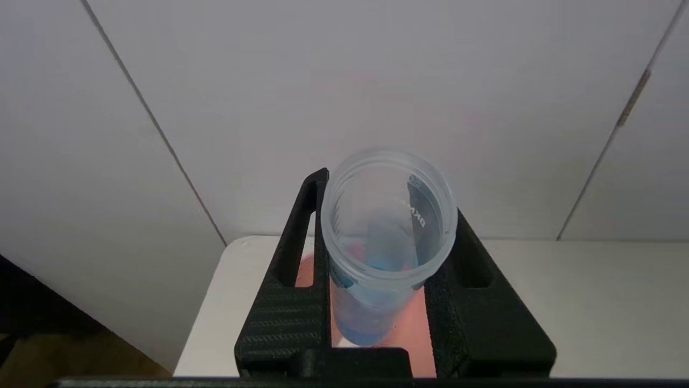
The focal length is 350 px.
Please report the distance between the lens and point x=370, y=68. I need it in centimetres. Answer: 26.2 cm
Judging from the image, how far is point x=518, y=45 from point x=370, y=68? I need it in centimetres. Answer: 10.4 cm
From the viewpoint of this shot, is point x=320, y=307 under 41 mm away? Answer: no
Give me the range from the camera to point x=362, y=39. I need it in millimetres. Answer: 248 mm
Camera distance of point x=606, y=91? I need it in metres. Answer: 0.257 m
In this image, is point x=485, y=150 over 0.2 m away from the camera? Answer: yes
